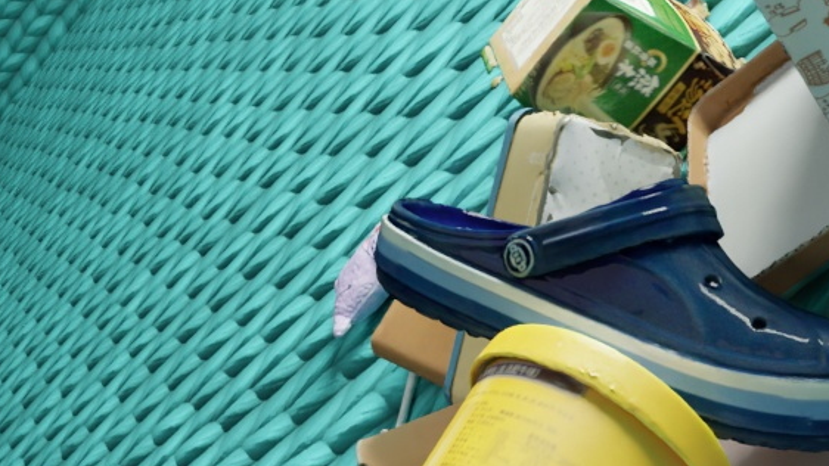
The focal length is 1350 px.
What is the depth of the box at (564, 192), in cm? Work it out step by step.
Edge pixels: (676, 152), (444, 388)
True span ≈ 17.4 cm
Span in the image = √((676 − 444)² + (388 − 152)²) = 331 px
Depth = focal length × true span ÷ span in the image = 1350 × 17.4 ÷ 331 = 71.0 cm
